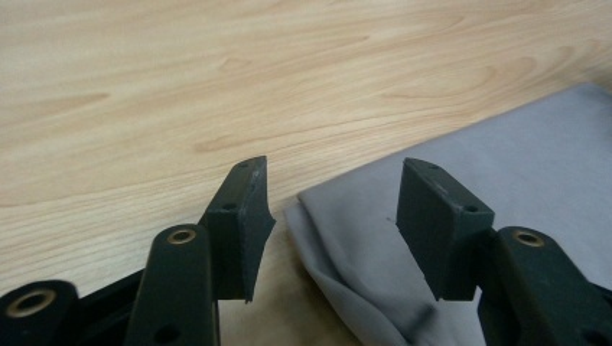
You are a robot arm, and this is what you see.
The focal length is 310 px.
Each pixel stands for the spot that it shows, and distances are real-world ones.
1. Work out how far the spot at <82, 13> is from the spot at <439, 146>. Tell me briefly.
approx 24.8 cm
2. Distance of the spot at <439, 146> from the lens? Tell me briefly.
18.0 cm, roughly.
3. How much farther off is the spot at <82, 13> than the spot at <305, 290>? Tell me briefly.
8.0 cm behind.
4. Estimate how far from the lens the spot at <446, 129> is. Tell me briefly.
19.0 cm or so.
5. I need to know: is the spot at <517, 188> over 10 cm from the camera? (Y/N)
Y
